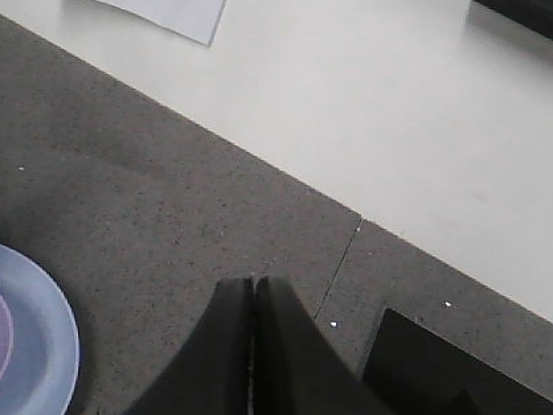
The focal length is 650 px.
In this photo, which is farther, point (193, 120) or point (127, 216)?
point (193, 120)

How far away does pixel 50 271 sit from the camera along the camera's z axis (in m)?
0.585

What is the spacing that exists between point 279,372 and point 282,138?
2.144ft

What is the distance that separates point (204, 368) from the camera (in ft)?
0.282

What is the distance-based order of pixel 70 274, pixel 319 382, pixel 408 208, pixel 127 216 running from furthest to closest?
pixel 408 208
pixel 127 216
pixel 70 274
pixel 319 382

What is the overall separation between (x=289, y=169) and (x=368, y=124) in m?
0.118

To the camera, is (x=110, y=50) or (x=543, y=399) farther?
(x=110, y=50)

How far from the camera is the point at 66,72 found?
2.520 feet

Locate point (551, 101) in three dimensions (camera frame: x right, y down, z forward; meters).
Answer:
(0.247, -0.096, 0.596)

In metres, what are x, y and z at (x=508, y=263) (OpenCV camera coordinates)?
(0.252, 0.060, 0.730)

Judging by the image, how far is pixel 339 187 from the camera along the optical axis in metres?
0.748

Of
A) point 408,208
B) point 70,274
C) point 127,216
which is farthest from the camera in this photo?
point 408,208

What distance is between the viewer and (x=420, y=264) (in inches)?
29.19

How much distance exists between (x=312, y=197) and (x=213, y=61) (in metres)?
0.193

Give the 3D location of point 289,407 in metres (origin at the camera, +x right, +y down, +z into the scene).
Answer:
(0.002, 0.023, 0.079)

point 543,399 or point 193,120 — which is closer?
point 543,399

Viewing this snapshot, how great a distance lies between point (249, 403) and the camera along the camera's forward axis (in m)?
0.109

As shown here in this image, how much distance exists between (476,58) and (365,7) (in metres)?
0.112

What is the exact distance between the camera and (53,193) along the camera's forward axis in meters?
0.643

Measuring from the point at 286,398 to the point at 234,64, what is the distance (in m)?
0.640

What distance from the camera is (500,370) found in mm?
673

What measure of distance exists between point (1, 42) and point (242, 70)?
0.302 metres

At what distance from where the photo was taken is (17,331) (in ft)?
1.729
